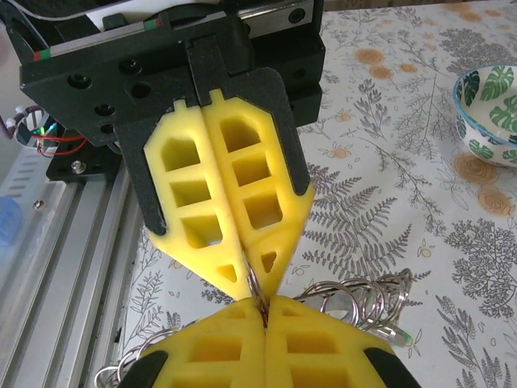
Operator: Measure how far the green-patterned bowl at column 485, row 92 sits above or below the gripper's centerline in the wrist view.
A. up by 3 centimetres B. down by 3 centimetres
Robot: A
Operator: From the jaws, how far left or right is the green-patterned bowl?
A. left by 23 centimetres B. right by 23 centimetres
Robot: B
